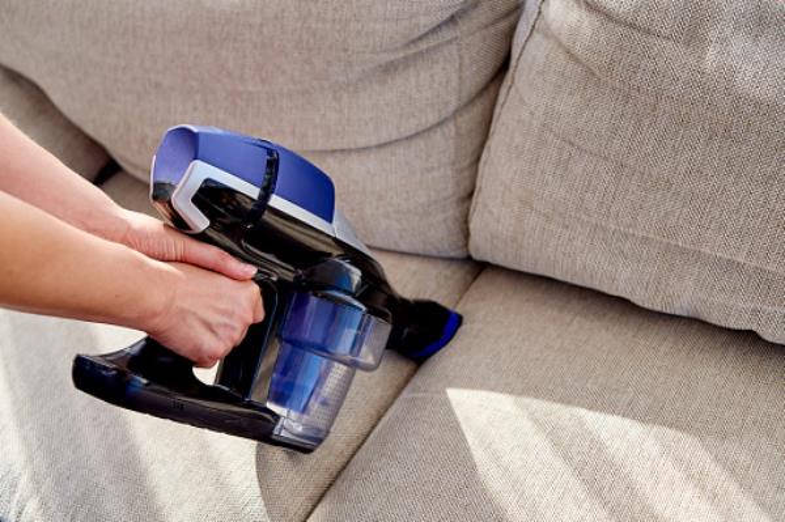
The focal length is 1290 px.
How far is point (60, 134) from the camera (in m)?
1.507
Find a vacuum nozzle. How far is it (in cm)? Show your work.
Location: (424, 329)
Edge pixels: (390, 344), (457, 313)
Apparent span = √((457 − 390)² + (344 − 313)²) = 74 px
Real span ≈ 7.2 cm
Depth = focal length × real span / apparent span = 1290 × 7.2 / 74 = 125.5 cm
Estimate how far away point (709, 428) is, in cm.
112.7
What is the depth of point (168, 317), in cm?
108.3
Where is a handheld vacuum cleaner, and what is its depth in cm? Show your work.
Location: (295, 296)
Edge pixels: (240, 136), (295, 448)
Apparent span = √((295 − 240)² + (448 − 136)²) = 317 px
Real span ≈ 27.4 cm
Depth = focal length × real span / apparent span = 1290 × 27.4 / 317 = 111.5 cm
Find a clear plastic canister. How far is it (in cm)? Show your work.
Location: (321, 361)
Edge pixels: (287, 438), (347, 300)
Apparent span = √((347 − 287)² + (438 − 300)²) = 150 px
Real span ≈ 13.6 cm
Depth = focal length × real span / apparent span = 1290 × 13.6 / 150 = 117.0 cm
